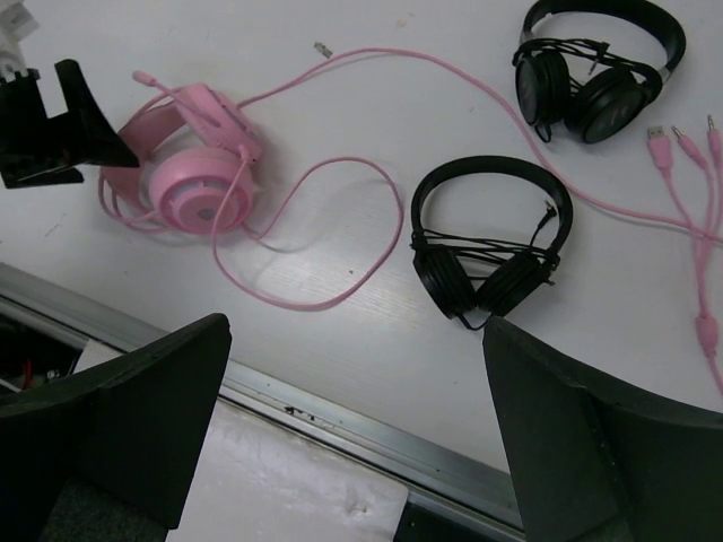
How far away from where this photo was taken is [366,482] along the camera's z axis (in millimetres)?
419

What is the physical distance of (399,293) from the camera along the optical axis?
1.499 ft

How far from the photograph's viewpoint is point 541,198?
0.445 meters

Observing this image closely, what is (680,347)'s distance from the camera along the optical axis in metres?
0.388

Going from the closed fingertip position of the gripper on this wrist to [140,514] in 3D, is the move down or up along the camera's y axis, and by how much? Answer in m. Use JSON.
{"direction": "down", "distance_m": 0.034}

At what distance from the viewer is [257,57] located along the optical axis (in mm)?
566

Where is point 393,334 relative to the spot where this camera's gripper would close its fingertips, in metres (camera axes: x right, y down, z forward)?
(0.028, 0.049, 0.300)

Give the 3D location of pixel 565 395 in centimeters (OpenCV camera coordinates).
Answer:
(3.8, 2.5, 8.7)

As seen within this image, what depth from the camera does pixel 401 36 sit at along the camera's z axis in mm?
524

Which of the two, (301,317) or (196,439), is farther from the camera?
(301,317)

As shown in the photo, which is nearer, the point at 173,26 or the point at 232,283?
the point at 232,283

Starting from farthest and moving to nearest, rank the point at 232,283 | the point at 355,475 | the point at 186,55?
the point at 186,55 > the point at 232,283 > the point at 355,475

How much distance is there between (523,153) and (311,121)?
0.806 ft

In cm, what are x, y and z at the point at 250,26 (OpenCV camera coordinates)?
(-16.0, -31.9, 58.0)

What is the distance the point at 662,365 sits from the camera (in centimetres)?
38.8

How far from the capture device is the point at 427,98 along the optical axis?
0.499 meters

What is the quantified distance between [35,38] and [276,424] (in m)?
0.688

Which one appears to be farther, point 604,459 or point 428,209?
point 428,209

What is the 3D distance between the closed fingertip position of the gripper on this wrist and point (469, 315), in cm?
28.5

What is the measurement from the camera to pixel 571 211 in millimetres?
406

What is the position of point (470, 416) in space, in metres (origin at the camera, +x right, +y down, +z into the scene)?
(0.093, 0.140, 0.416)

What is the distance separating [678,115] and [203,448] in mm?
588

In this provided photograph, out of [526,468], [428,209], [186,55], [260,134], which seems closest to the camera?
[526,468]

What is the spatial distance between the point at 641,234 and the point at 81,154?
548mm

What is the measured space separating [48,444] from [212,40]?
2.103ft

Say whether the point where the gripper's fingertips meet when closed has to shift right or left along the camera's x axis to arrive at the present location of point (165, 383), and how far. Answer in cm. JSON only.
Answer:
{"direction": "left", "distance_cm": 4.3}

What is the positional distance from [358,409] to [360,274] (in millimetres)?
137
